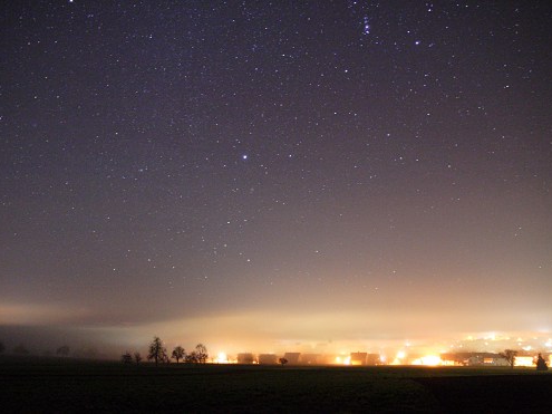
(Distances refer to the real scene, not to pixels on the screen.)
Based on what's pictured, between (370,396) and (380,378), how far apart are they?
72.4 ft

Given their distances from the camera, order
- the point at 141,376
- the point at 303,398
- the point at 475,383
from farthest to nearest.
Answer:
the point at 141,376
the point at 475,383
the point at 303,398

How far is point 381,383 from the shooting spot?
5326 cm

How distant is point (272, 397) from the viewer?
129ft

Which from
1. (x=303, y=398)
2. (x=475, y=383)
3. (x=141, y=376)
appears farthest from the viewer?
(x=141, y=376)

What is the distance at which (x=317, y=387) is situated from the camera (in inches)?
1868

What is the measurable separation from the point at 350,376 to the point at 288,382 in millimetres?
15882

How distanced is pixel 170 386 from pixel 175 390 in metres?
3.86

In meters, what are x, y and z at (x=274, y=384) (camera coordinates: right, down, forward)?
(-0.19, 22.42, 51.29)

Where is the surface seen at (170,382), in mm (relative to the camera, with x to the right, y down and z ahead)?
(-13992, 23351, 53511)

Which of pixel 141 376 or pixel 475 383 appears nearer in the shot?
pixel 475 383

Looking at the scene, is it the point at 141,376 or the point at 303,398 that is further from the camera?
the point at 141,376

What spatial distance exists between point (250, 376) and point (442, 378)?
28729mm

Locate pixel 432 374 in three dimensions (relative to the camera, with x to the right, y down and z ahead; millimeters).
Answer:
(26288, 28636, 70541)

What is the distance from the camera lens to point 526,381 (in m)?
56.6

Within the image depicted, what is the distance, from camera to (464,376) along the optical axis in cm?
6291

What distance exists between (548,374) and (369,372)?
29544 millimetres

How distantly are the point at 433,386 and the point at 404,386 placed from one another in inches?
156

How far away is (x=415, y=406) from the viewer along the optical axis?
36936 mm

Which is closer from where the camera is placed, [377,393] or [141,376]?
[377,393]

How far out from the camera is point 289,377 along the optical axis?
63.9m

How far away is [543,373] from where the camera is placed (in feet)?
256

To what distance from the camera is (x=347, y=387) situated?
47.4 meters
